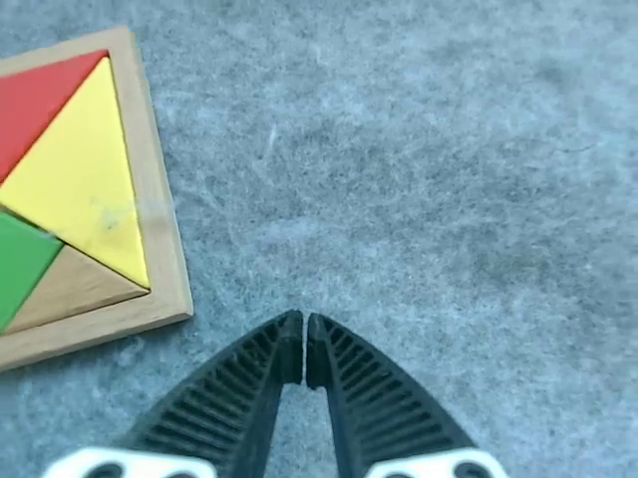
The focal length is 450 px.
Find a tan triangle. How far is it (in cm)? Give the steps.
Position in the image: (76, 286)
Edges: (59, 253), (76, 314)
Size in the image = √((76 - 59)² + (314 - 253)²) = 63 px
Actual size ≈ 2.2 cm
Depth = focal length · actual size / size in the image = 450 · 2.2 / 63 = 15.7 cm
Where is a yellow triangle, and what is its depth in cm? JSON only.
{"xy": [70, 186], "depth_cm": 15.7}
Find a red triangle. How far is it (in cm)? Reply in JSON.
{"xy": [34, 95], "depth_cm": 16.8}
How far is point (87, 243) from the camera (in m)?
0.150
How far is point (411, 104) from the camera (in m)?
0.166
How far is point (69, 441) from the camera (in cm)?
14.0
